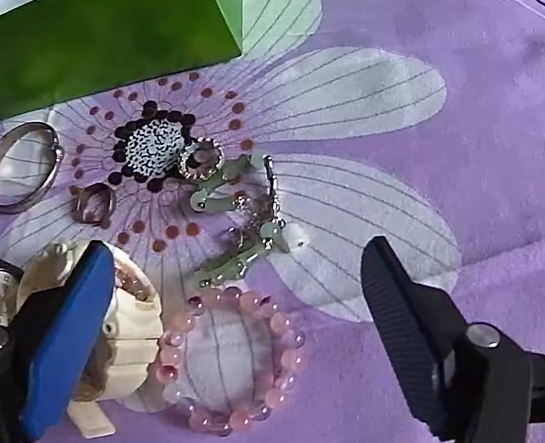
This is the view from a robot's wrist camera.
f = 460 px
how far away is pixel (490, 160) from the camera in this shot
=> 168 mm
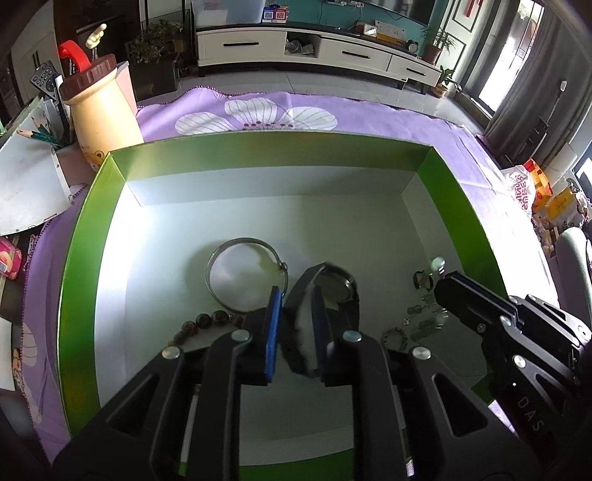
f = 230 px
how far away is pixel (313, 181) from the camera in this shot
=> 194 mm
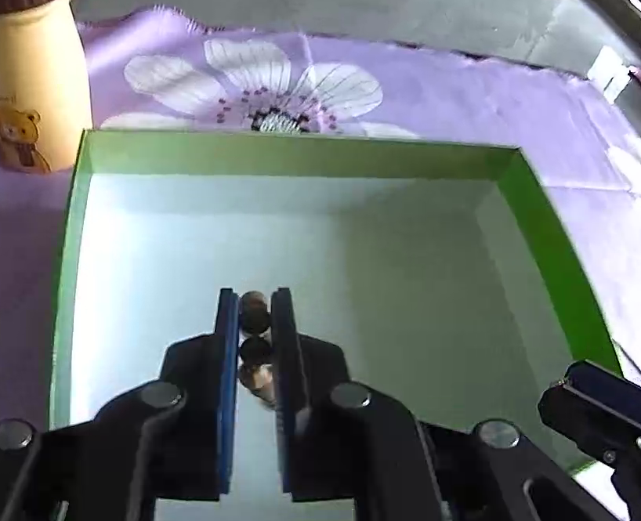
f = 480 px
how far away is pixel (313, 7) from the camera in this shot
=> 1334 mm
